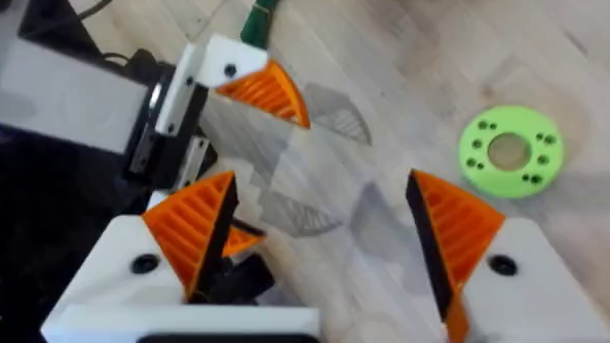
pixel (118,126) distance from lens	282 millimetres
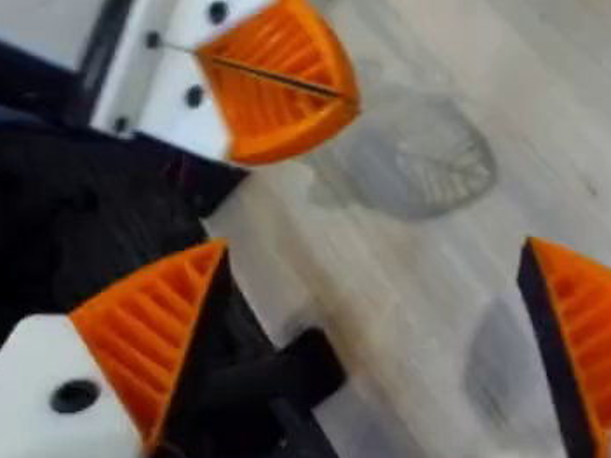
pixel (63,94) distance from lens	305 millimetres
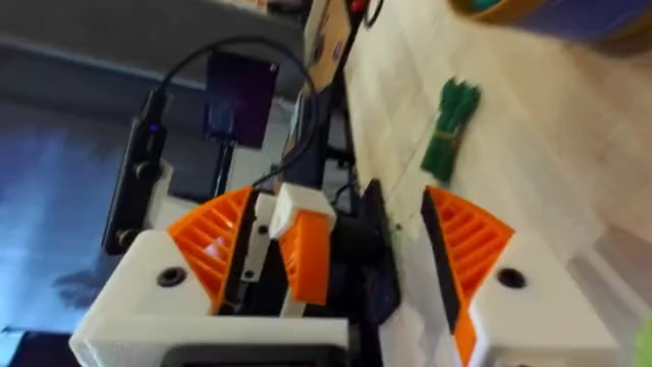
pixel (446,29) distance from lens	452 millimetres
